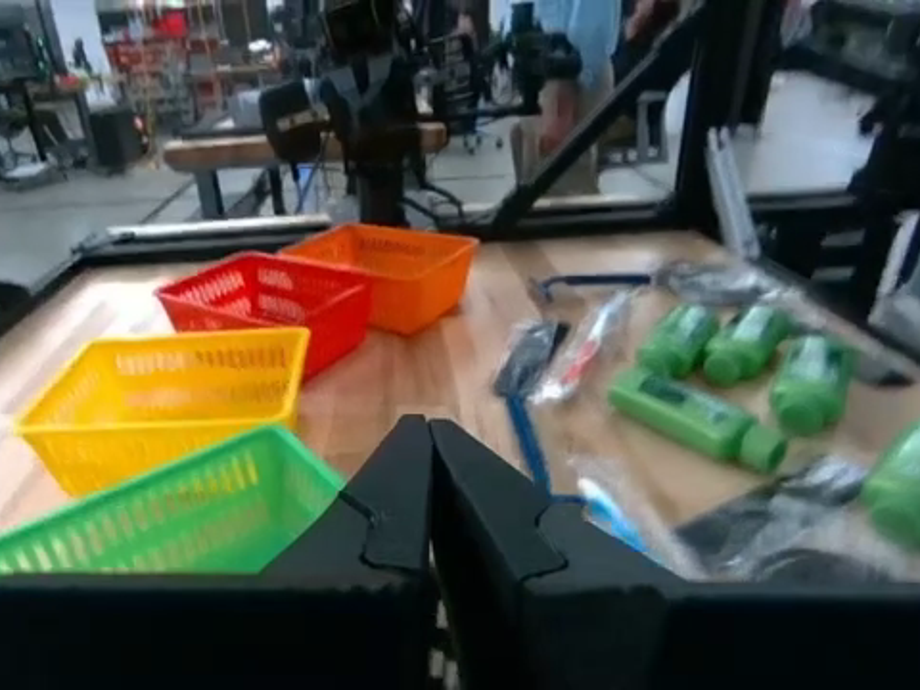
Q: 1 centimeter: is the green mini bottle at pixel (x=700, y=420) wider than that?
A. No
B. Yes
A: B
